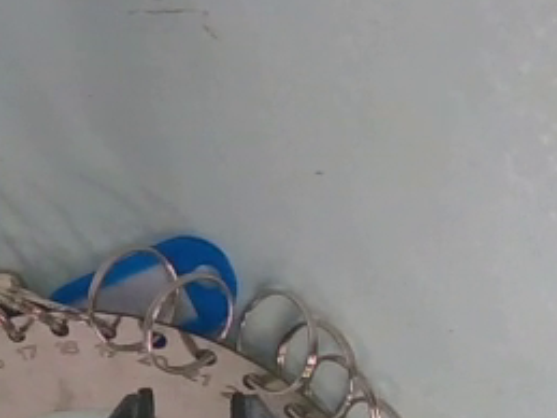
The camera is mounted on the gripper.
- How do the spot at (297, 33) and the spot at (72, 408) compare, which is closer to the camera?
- the spot at (297, 33)
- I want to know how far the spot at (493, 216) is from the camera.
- 0.17 m
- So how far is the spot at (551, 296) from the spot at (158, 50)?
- 0.09 m
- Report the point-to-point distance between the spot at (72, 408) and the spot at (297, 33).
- 0.10 m
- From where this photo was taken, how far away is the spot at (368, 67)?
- 0.16 m
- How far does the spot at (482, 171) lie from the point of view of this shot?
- 0.17 m
